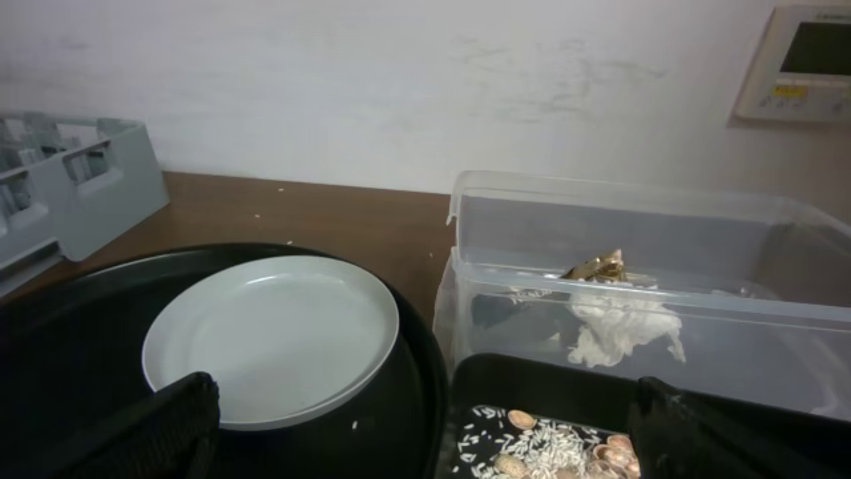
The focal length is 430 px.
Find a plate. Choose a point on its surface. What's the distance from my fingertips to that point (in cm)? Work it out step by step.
Where the fingertips would meet: at (420, 396), depth ≈ 9.5 cm
Plate: at (285, 325), depth ≈ 35.4 cm
Ahead = object depth − fingertip depth = 35.4 − 9.5 = 25.9 cm
Right of the fingertips ≈ -11.2 cm
Down from the fingertips ≈ 3.7 cm
Distance = √(ahead² + right² + down²) = √(25.9² + (-11.2)² + 3.7²) = 28.5 cm
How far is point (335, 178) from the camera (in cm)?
62.8
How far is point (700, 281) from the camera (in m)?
0.446
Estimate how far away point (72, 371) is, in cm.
30.7
